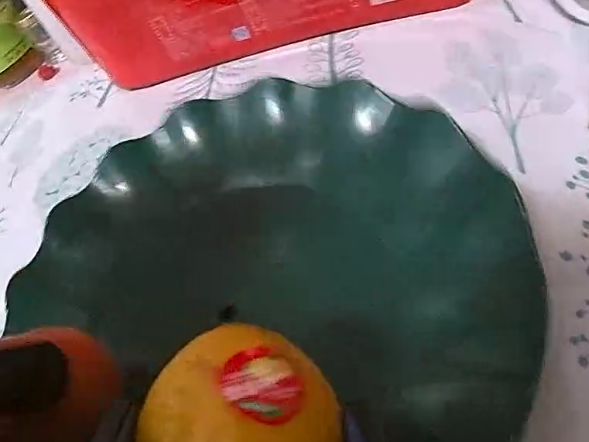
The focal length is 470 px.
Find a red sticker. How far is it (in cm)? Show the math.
Pixel: (262, 388)
Endpoints: (226, 361), (298, 407)
Apparent size = sqrt((298 - 226)**2 + (407 - 361)**2) = 85 px
Real size ~ 1.8 cm
Depth = focal length * real size / apparent size = 470 * 1.8 / 85 = 10.0 cm
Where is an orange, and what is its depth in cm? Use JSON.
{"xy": [241, 423], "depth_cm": 9.2}
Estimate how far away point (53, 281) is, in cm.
23.2
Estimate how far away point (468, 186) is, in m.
0.167
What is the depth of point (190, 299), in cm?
20.7
